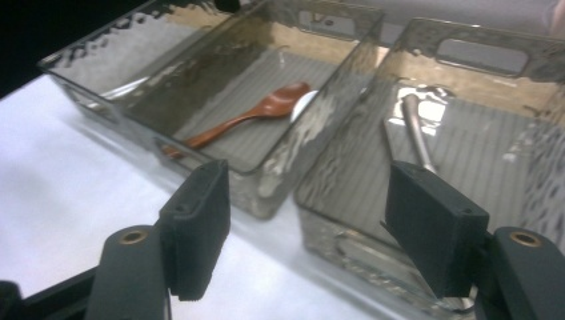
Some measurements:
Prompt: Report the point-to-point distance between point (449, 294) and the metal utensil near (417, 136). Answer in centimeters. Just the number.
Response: 24.7

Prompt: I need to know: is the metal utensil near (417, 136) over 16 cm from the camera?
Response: Yes.

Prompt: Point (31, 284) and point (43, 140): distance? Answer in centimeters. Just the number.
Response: 19.8

